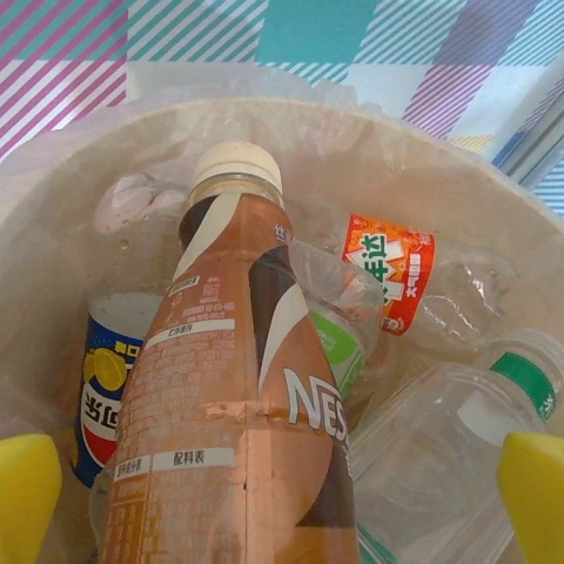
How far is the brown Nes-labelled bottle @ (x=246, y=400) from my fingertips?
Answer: 14 millimeters
